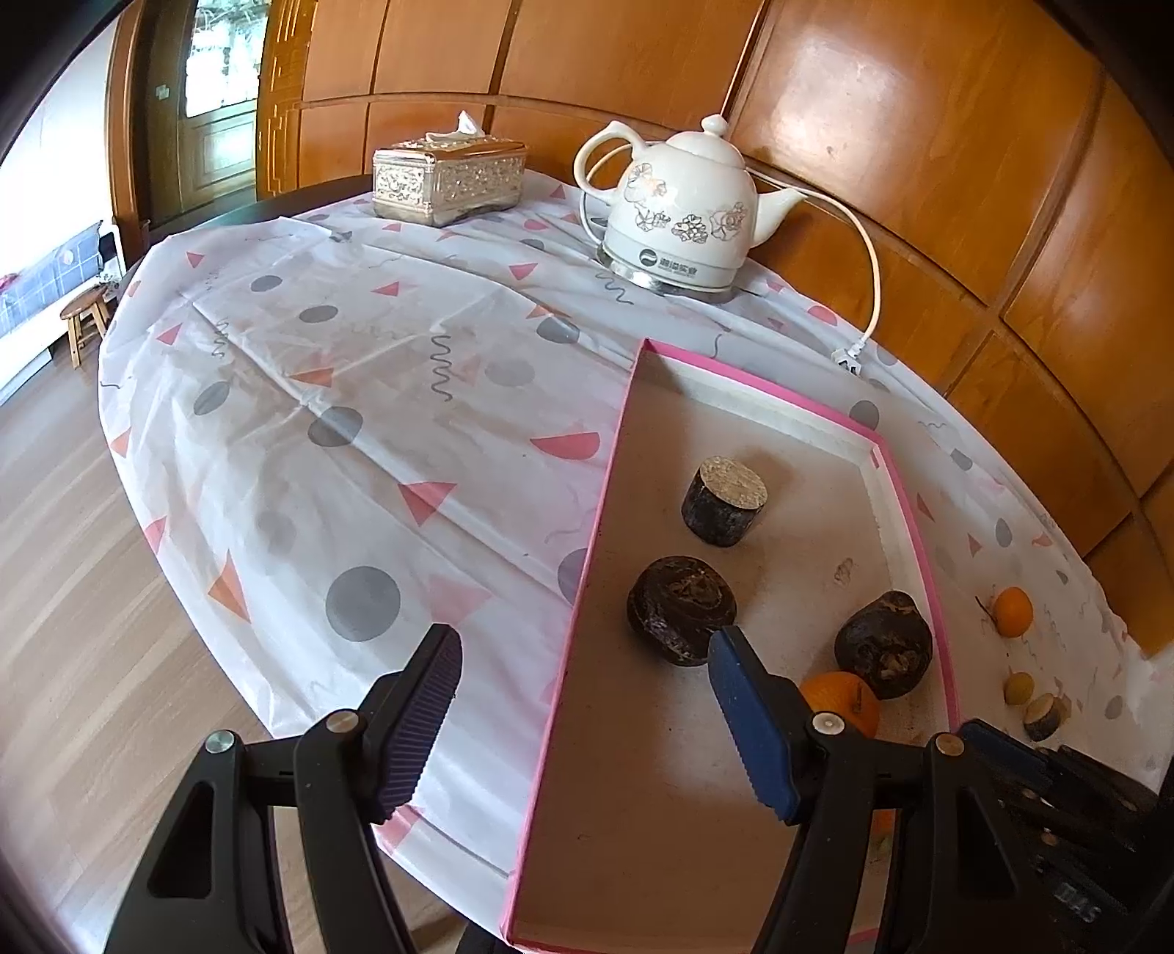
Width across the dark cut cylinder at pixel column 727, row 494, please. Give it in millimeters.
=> 32
